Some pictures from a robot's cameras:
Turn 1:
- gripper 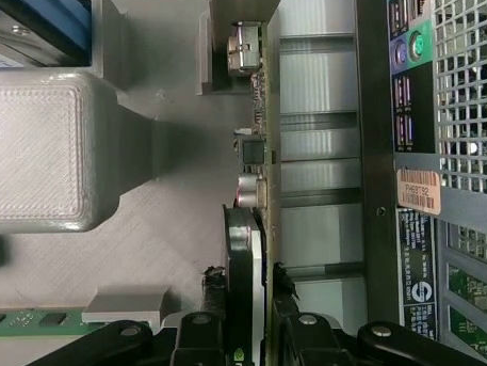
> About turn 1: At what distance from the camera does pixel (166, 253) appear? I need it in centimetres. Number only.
21.6
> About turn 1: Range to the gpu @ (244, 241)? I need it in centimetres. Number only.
13.4
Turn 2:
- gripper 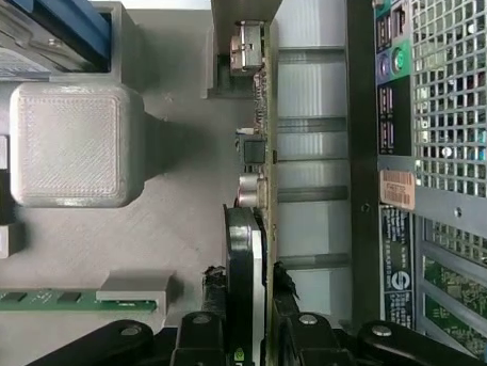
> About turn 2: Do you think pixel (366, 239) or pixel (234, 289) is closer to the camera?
pixel (234, 289)
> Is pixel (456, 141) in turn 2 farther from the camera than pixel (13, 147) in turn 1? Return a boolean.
True
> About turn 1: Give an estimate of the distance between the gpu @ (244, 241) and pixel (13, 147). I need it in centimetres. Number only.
7.9
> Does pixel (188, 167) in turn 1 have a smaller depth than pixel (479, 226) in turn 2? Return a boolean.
False
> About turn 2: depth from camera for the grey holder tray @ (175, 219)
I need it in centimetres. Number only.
23.8
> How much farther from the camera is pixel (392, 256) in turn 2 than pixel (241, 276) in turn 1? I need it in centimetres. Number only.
10.2
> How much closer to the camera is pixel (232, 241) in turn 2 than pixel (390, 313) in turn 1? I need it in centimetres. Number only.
8.0
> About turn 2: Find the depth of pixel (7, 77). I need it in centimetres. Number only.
20.6
